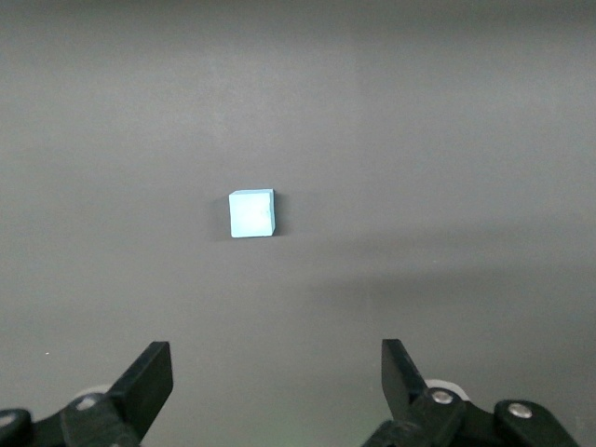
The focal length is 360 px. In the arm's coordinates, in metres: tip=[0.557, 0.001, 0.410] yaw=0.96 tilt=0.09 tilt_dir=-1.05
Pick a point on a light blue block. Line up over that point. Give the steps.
Light blue block: pixel (251, 205)
Going straight down, the gripper lands at: (304, 223)
Error right in the image ~ -0.072 m
Error up in the image ~ 0.036 m
Image right, in the arm's axes = (cos(yaw), sin(yaw)) = (cos(0.96), sin(0.96)) = (0.574, 0.819)
Image up, in the arm's axes = (-sin(yaw), cos(yaw)) = (-0.819, 0.574)
Move = error right * image right + error up * image up = -0.072 * (0.574, 0.819) + 0.036 * (-0.819, 0.574) = (-0.071, -0.038) m
New position = tip + move = (0.557, 0.001) + (-0.071, -0.038) = (0.486, -0.037) m
Length of the move = sqrt((-0.071)**2 + (-0.038)**2) = 0.081 m
Lined up to begin with (within 0.02 m)? 0.081 >= 0.02, so no
